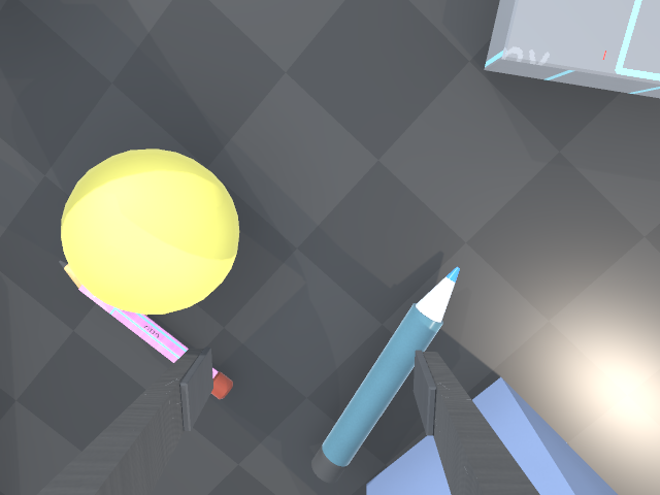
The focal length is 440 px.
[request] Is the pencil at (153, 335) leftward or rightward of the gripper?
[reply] Hmm, left.
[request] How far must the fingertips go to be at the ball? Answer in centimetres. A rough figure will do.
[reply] About 8 cm from the ball.
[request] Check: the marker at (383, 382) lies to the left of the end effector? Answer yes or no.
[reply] no
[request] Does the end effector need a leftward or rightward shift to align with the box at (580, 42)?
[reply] From what I can see, right.
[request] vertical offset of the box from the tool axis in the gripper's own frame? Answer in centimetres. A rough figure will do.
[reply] A correction of 11 cm up.
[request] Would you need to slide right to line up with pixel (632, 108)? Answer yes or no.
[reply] yes
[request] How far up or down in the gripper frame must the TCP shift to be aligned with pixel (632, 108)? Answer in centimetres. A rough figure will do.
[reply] Nudge it 9 cm up.
